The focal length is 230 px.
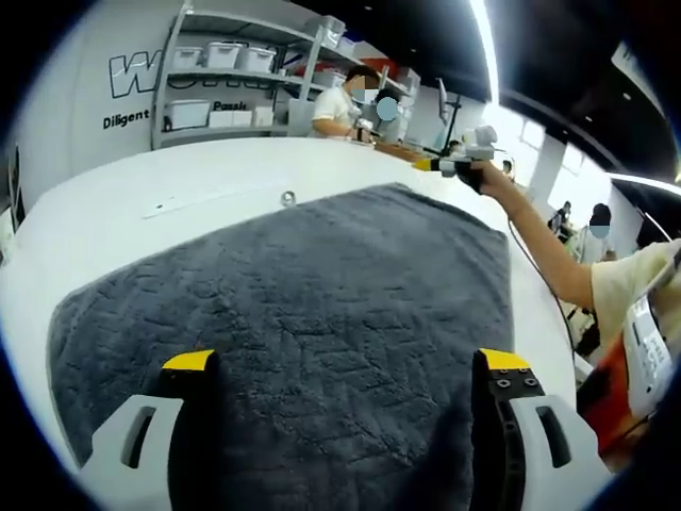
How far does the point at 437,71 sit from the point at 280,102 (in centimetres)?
396.6

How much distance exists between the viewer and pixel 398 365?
0.142 meters

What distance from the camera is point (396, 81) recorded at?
12.189 ft

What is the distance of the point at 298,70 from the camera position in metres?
2.241

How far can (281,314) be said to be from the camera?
0.515 feet

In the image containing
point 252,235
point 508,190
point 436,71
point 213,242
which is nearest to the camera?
point 213,242

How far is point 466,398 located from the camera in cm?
12.3

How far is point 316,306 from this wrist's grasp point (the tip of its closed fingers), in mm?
53

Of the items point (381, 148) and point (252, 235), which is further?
point (381, 148)

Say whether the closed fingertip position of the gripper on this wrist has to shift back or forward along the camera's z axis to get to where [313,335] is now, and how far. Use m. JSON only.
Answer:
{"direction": "forward", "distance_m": 0.025}

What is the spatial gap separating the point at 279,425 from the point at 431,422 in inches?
3.65

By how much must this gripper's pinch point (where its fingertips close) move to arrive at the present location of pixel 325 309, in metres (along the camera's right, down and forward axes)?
(-0.013, -0.008, 0.048)

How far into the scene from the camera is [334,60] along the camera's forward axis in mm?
2256

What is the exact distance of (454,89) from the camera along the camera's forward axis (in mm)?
3923

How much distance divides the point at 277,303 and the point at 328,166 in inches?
19.60

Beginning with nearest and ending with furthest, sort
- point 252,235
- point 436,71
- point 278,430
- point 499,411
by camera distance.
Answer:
point 499,411 < point 278,430 < point 252,235 < point 436,71

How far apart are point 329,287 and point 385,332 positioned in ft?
0.202

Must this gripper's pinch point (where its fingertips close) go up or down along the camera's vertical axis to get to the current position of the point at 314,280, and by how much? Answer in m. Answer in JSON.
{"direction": "up", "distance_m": 0.028}

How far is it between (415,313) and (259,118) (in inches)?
102.20

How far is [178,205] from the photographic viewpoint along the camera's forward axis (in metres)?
0.256

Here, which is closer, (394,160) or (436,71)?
(394,160)

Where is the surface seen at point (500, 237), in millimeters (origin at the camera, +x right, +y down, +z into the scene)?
(372, -40, 446)

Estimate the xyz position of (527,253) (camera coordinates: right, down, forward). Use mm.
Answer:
(448, -2, 422)

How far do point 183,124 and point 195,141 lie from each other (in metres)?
0.414

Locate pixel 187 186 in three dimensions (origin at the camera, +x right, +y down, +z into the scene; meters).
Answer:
(-0.277, -0.120, 0.316)

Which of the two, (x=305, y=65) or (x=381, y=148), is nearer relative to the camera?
(x=381, y=148)

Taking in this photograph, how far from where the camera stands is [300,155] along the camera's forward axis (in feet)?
2.116
